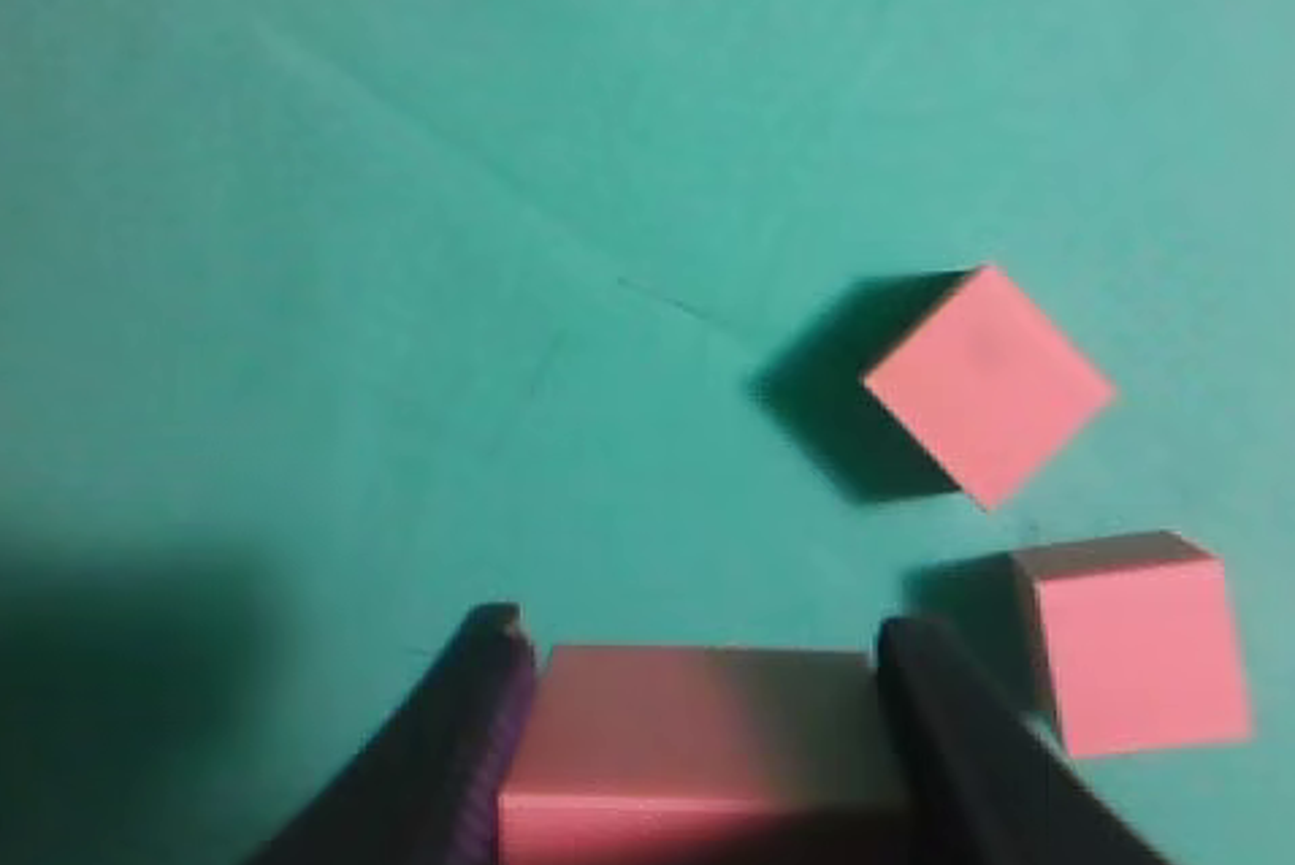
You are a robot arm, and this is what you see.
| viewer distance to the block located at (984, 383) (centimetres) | 22.8 |
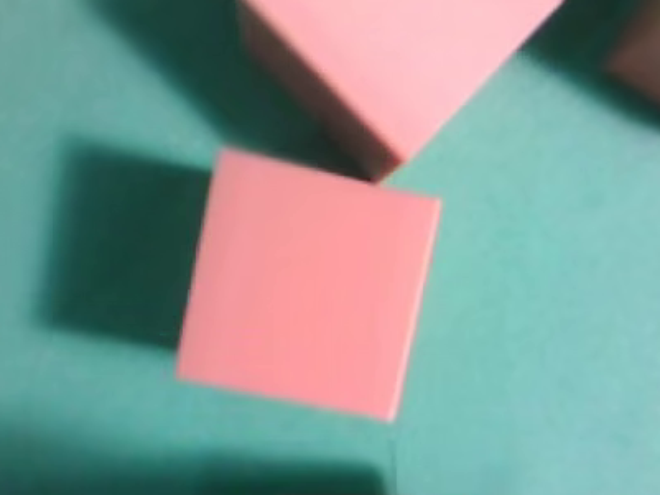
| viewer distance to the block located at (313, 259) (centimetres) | 10.4 |
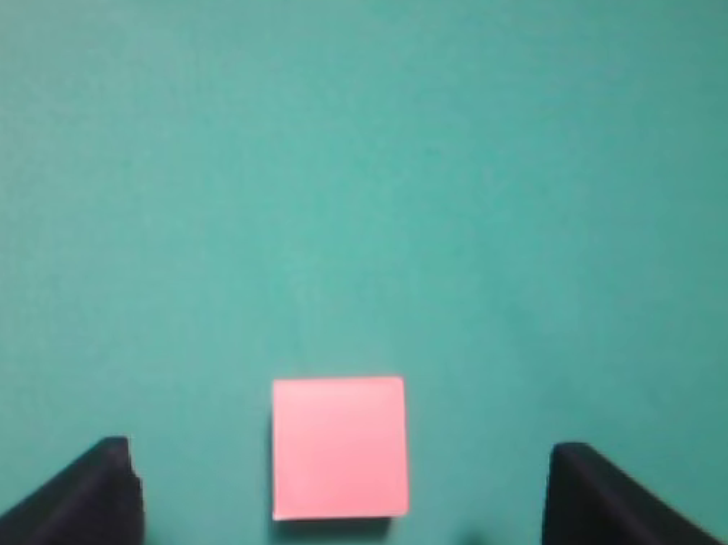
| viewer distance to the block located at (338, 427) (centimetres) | 15.8 |
